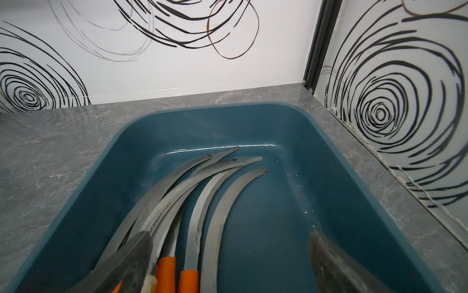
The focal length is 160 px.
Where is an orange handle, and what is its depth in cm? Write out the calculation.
Position in the image: (189, 276)
Endpoints: (179, 281), (198, 281)
Size in pixels = 198 − 179 = 19 px
Actual size ≈ 1.6 cm
Distance = focal length × actual size ÷ size in pixels = 160 × 1.6 ÷ 19 = 13.5 cm
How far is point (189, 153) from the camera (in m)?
0.260
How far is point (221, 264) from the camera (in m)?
0.157
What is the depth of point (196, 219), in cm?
18.1
